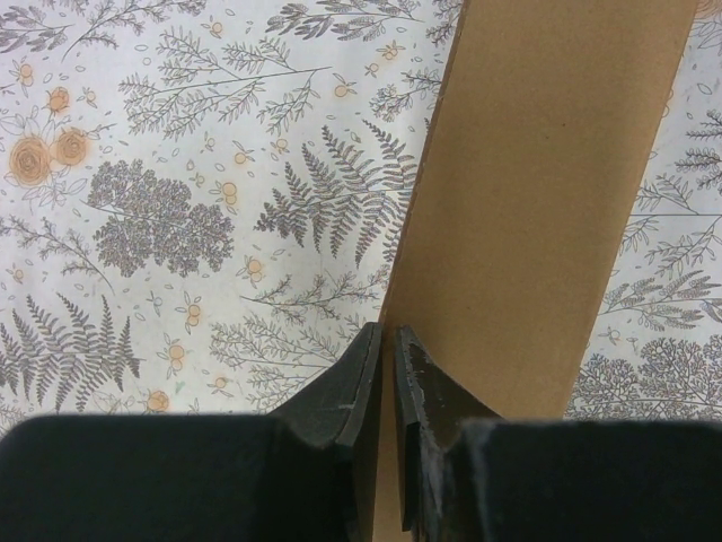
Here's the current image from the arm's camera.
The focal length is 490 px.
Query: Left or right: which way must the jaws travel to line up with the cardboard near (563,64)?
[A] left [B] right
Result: [B]
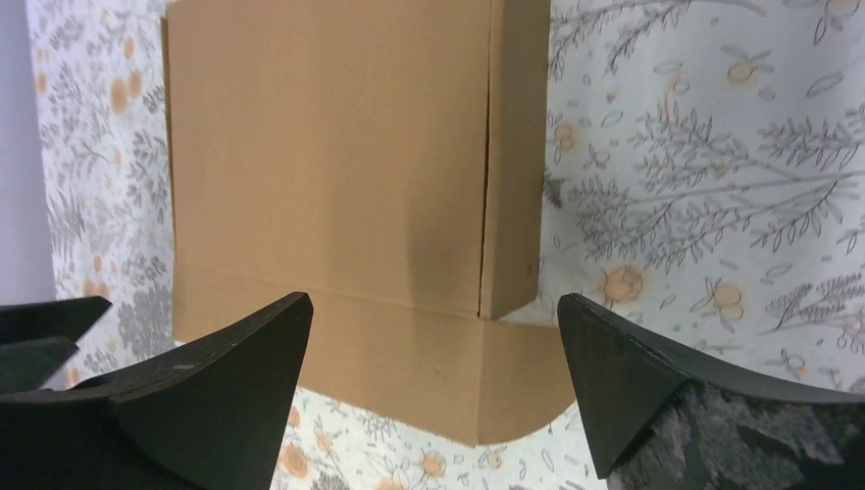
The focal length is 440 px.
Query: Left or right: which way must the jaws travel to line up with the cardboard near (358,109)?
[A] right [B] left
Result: [B]
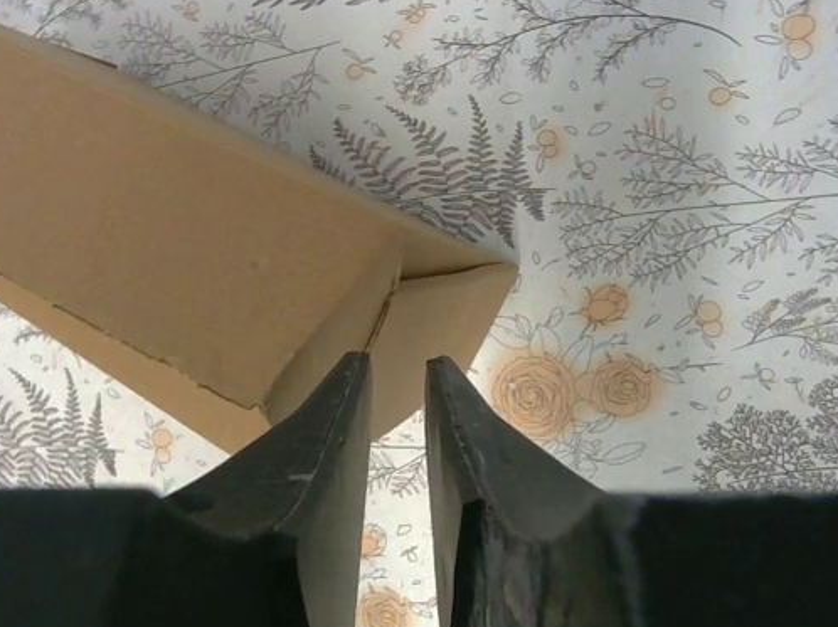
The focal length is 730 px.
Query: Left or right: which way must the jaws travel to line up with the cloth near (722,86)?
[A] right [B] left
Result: [A]
